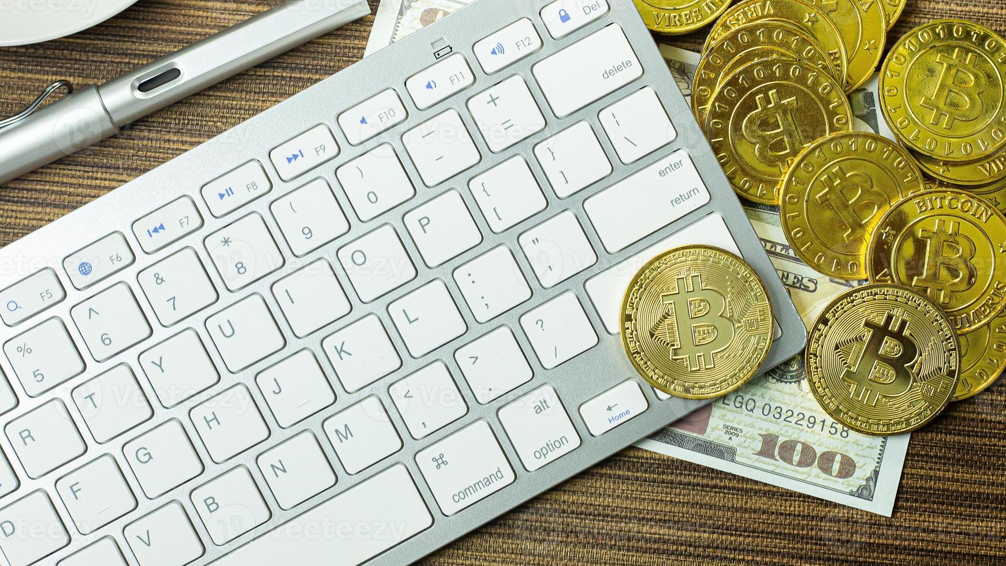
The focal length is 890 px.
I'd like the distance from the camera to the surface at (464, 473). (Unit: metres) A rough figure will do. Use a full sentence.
The estimated depth of the surface at (464, 473) from the camera is 0.22 m.
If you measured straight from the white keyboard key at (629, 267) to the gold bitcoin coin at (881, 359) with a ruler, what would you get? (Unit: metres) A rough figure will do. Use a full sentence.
Going straight from the white keyboard key at (629, 267) to the gold bitcoin coin at (881, 359) covers 0.07 m.
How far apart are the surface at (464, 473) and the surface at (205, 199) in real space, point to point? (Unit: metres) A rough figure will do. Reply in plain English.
Straight-line distance, the surface at (464, 473) to the surface at (205, 199): 0.10 m.
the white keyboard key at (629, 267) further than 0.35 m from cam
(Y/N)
N
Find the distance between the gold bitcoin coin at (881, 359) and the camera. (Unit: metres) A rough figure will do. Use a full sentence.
The distance between the lens and the gold bitcoin coin at (881, 359) is 0.23 m.
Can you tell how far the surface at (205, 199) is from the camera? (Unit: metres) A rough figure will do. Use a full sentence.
The camera sees the surface at (205, 199) at a depth of 0.22 m.
